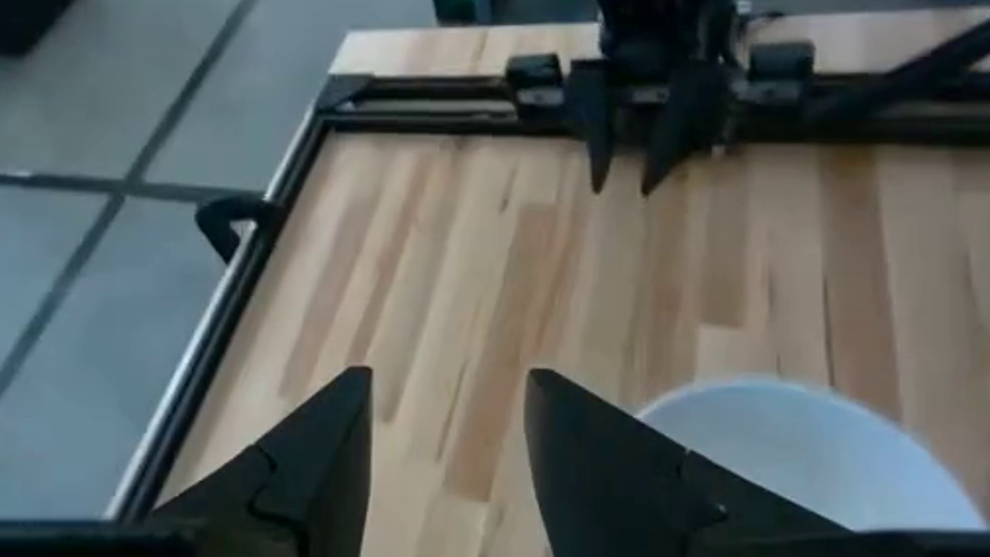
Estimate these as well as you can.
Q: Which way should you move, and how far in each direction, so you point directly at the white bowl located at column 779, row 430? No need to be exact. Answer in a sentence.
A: For the TCP to aim directly at the white bowl, the required in-plane correction is 0.18 m to the right and 0.12 m down.
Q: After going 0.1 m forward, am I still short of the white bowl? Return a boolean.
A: True
